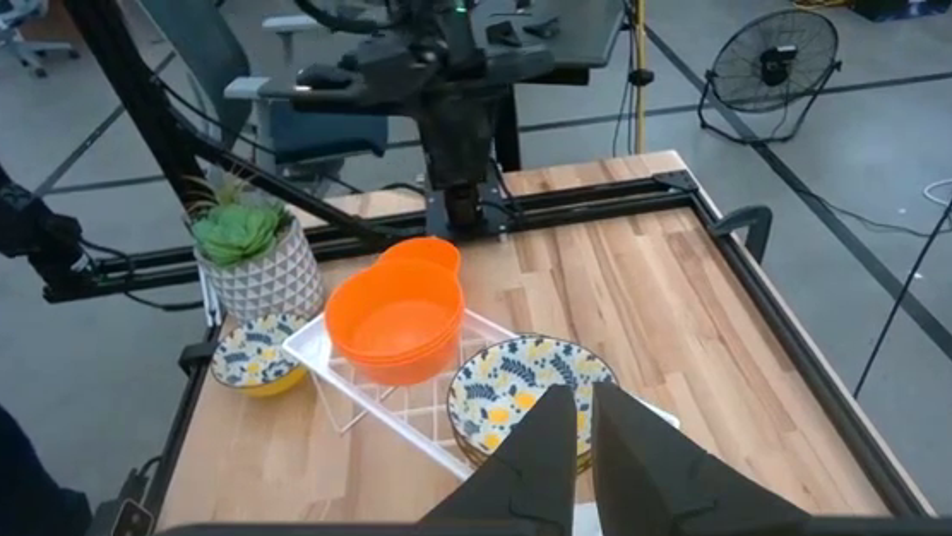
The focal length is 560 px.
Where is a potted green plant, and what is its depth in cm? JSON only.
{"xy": [252, 249], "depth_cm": 67.3}
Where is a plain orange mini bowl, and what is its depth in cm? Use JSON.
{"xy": [392, 317], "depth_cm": 52.4}
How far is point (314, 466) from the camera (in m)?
0.60
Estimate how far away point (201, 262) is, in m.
0.69
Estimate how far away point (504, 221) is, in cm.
87.1
